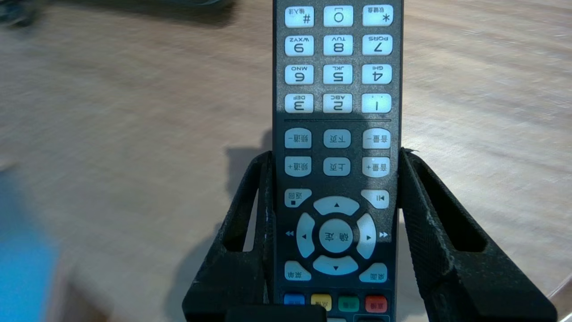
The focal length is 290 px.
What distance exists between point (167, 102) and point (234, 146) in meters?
0.045

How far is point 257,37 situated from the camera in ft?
0.502

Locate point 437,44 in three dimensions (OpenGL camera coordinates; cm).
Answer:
(7.5, 5.9, -14.2)

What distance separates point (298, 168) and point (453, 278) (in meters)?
0.057

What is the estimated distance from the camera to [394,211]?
4.09 inches

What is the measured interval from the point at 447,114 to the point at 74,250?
0.712 ft

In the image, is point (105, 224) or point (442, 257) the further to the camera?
point (105, 224)

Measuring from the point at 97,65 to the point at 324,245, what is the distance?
16.1 centimetres

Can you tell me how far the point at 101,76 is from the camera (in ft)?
0.542

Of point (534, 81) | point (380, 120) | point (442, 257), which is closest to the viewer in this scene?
point (442, 257)

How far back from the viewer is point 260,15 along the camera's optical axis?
0.500ft

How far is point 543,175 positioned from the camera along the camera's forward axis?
137mm

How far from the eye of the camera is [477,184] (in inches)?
5.55

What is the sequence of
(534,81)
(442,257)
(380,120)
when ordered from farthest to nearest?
(534,81) > (380,120) > (442,257)

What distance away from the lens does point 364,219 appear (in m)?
0.104

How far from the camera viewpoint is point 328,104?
10.4 cm

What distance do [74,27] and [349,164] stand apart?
17.6cm

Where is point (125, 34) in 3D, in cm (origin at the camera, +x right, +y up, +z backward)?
(-9.0, 7.2, -16.2)

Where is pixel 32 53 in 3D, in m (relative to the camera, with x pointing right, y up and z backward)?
(-0.150, 0.065, -0.171)

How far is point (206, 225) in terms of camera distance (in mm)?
159

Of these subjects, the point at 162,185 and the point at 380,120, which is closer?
the point at 380,120

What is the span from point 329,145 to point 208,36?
98 mm

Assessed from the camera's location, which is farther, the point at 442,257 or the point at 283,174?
the point at 283,174
